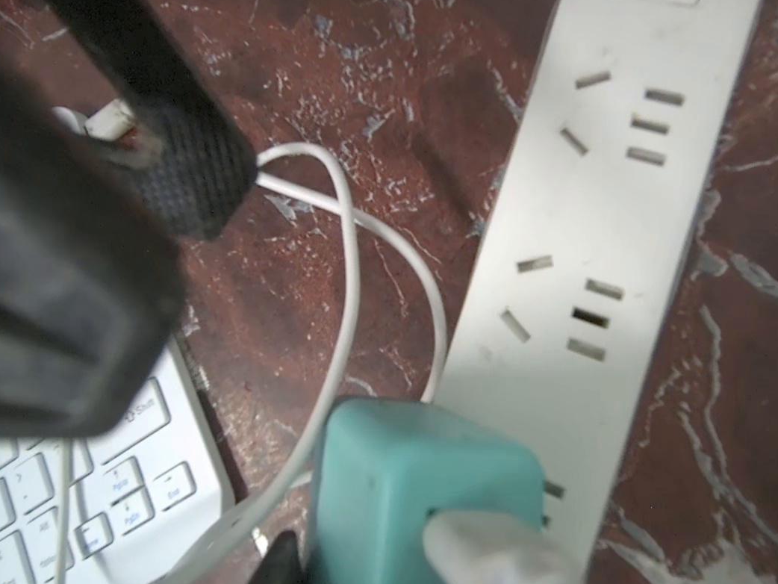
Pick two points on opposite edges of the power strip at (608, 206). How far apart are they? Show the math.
Physical size: about 4.0 cm
Opposite edges: (505, 174), (690, 232)
Size in pixels = sqrt((690 - 505)^2 + (232 - 174)^2) = 194 px
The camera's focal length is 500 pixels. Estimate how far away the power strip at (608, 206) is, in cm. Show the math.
Depth = focal length * physical size / size in pixels = 500 * 4.0 / 194 = 10.3 cm
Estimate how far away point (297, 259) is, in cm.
15.5
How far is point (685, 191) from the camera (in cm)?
10.6
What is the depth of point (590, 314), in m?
0.110
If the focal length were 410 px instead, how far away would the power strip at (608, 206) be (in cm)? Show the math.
Depth = focal length * physical size / size in pixels = 410 * 4.0 / 194 = 8.5 cm
